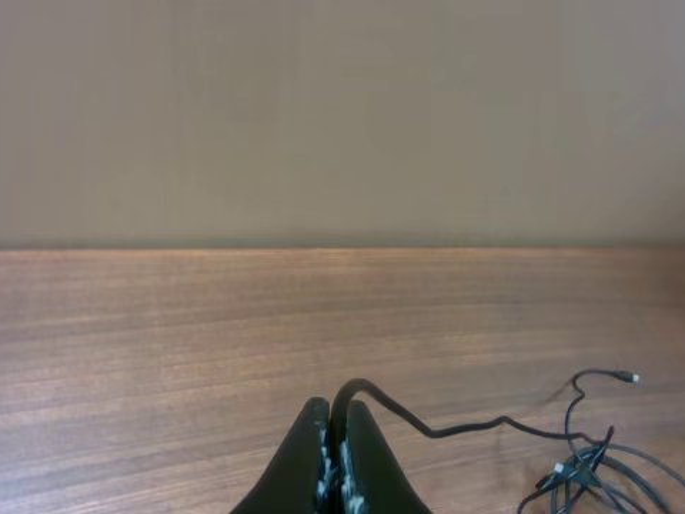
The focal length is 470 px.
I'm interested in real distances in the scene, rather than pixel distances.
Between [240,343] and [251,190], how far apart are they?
168mm

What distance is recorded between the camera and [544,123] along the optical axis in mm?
527

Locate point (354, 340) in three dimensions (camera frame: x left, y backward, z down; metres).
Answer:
(-0.013, -0.506, 0.091)

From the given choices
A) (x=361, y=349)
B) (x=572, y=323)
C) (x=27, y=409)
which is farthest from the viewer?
(x=572, y=323)

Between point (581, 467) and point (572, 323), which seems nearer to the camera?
point (581, 467)

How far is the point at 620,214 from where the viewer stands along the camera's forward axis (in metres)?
0.681

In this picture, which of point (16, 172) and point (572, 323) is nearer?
point (16, 172)

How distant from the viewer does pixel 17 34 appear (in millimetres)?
358

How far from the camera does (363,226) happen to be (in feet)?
1.952

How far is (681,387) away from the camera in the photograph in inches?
21.81

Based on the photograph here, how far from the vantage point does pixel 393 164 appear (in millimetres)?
531

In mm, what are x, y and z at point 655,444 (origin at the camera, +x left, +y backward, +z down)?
(-337, -493, 202)

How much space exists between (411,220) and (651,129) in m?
0.312

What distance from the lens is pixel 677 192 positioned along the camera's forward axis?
66.7 centimetres

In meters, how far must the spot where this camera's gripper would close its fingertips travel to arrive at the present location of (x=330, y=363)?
0.393

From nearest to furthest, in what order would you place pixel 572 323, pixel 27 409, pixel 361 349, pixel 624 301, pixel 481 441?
pixel 27 409
pixel 481 441
pixel 361 349
pixel 572 323
pixel 624 301

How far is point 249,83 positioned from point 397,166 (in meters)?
0.193

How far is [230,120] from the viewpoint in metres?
0.449

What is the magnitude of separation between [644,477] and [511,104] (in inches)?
16.05

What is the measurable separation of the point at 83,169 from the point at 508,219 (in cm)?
52.2

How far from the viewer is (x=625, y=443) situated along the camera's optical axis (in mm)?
487

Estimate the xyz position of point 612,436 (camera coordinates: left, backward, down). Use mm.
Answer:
(-288, -489, 191)

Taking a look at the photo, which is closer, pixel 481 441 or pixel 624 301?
pixel 481 441

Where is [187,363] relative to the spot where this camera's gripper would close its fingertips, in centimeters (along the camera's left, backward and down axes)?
(15.0, -35.5, 7.0)

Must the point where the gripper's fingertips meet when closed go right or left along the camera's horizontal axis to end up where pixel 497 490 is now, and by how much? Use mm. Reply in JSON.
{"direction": "right", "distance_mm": 145}

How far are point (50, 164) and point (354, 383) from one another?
14.48 inches

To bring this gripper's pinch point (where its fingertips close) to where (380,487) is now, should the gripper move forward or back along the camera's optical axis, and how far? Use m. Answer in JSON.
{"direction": "back", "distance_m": 0.036}
